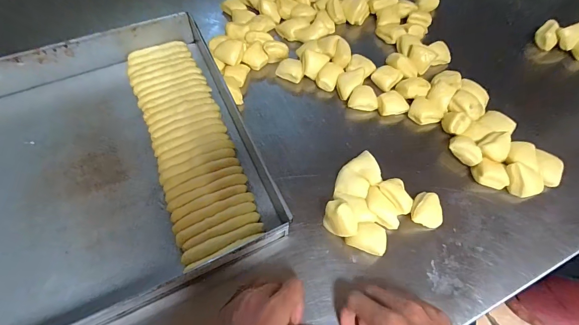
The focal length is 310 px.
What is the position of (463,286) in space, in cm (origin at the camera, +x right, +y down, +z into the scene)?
(20.6, 14.7, 36.4)

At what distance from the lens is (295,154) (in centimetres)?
46.0

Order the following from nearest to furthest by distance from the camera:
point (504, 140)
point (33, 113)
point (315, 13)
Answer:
point (504, 140) → point (33, 113) → point (315, 13)

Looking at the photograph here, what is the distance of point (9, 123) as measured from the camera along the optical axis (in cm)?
46.3

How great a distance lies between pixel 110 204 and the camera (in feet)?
1.348

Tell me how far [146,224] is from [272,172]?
17.8cm

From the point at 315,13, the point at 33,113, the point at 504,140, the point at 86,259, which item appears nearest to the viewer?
the point at 86,259

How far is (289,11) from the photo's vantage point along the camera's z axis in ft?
1.900

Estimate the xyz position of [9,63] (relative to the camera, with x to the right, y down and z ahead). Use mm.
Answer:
(-422, -150, 464)

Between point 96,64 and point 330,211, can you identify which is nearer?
point 330,211

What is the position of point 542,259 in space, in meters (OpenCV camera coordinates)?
(0.315, 0.121, 0.383)

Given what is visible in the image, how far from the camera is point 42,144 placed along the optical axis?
18.02 inches

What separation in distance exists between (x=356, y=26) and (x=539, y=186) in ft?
1.320

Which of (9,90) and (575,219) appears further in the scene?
(9,90)

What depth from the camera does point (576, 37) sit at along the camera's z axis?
1.785ft

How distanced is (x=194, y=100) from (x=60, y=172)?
0.691 ft

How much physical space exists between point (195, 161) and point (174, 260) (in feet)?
0.436

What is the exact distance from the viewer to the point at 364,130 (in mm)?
484

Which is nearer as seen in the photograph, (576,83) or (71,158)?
(71,158)

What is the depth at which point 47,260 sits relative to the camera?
374 mm

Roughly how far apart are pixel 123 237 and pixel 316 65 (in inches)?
15.19

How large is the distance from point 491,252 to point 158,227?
0.424 metres

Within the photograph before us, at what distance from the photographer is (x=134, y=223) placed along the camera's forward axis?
0.400 metres
